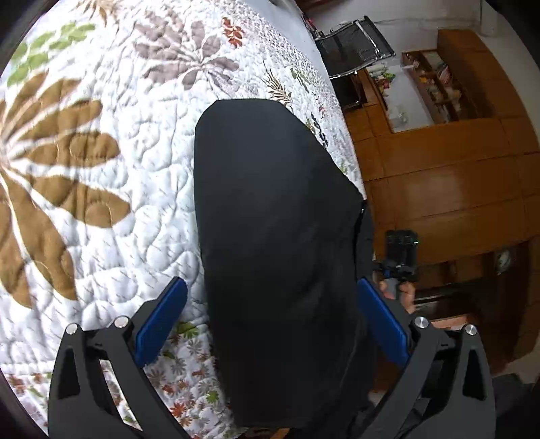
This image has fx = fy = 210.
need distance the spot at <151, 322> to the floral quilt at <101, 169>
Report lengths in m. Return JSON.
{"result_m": 0.088}
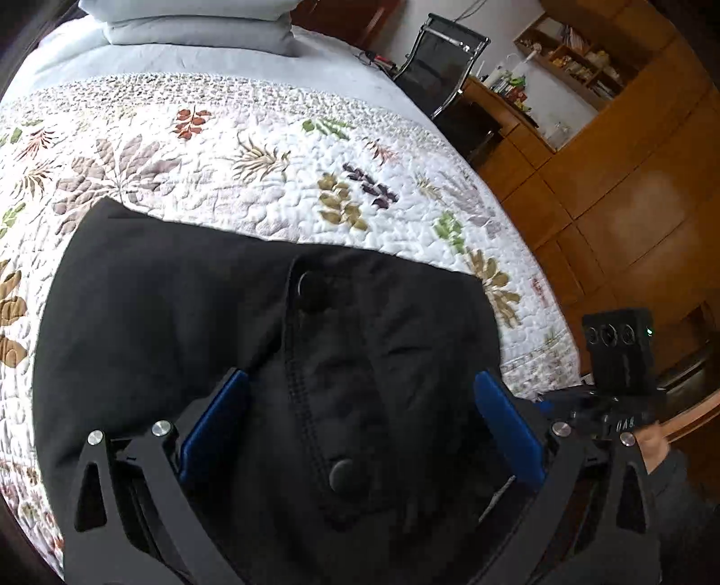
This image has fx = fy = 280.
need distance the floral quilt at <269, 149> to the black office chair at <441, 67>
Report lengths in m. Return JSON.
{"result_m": 1.207}
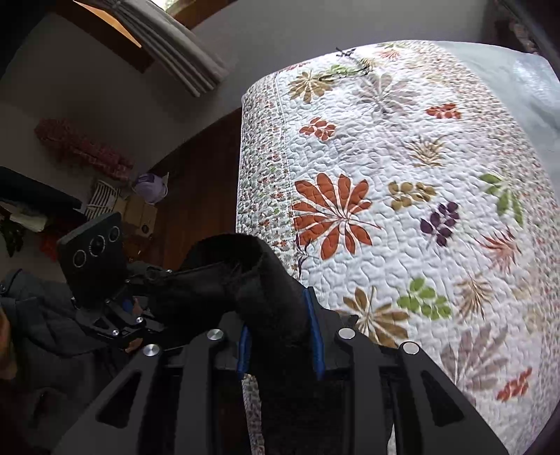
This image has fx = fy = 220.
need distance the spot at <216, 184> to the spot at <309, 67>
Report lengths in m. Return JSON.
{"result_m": 1.018}
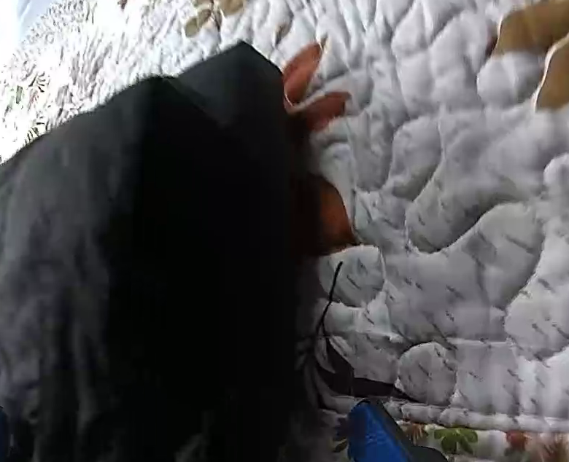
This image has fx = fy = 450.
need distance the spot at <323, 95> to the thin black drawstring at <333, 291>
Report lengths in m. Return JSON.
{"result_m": 0.076}
